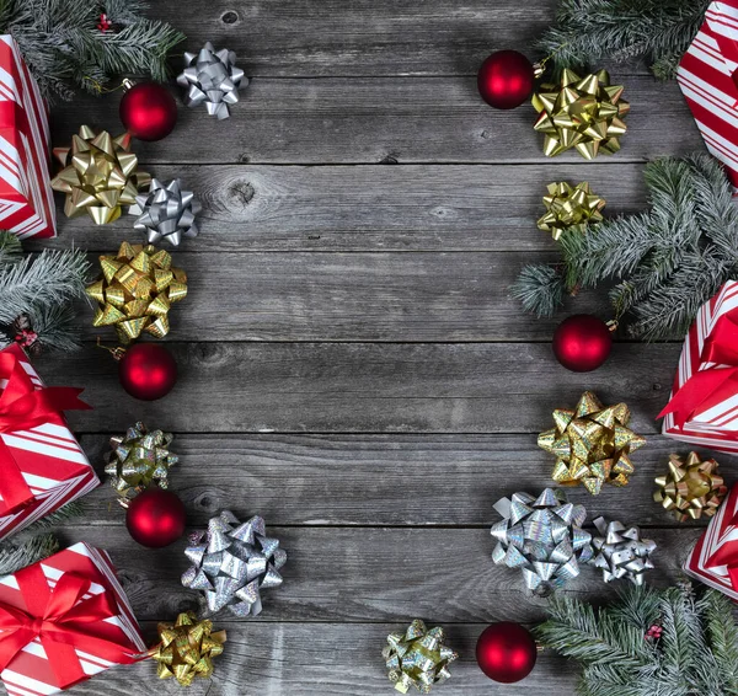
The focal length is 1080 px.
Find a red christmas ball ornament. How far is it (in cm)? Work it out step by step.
Pixel: (506, 652)
Edge pixels: (491, 626), (522, 678)
Apparent size = sqrt((522 - 491)^2 + (678 - 626)^2) = 61 px
Real size ≈ 6.0 cm
Depth = focal length * real size / apparent size = 1080 * 6.0 / 61 = 106.2 cm
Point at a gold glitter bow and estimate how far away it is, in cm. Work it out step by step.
Pixel: (592, 444)
Edge pixels: (541, 433), (642, 445)
Apparent size = sqrt((642 - 541)^2 + (445 - 433)^2) = 102 px
Real size ≈ 10.3 cm
Depth = focal length * real size / apparent size = 1080 * 10.3 / 102 = 109.1 cm
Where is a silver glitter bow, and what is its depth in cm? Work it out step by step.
Pixel: (234, 563)
Edge pixels: (233, 612), (234, 515)
Apparent size = sqrt((234 - 233)^2 + (612 - 515)^2) = 97 px
Real size ≈ 9.8 cm
Depth = focal length * real size / apparent size = 1080 * 9.8 / 97 = 109.1 cm
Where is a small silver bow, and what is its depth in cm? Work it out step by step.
Pixel: (541, 539)
Edge pixels: (507, 498), (573, 577)
Apparent size = sqrt((573 - 507)^2 + (577 - 498)^2) = 103 px
Real size ≈ 10.3 cm
Depth = focal length * real size / apparent size = 1080 * 10.3 / 103 = 108.0 cm
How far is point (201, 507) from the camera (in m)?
1.147
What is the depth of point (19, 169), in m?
1.049
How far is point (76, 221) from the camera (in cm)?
116.0
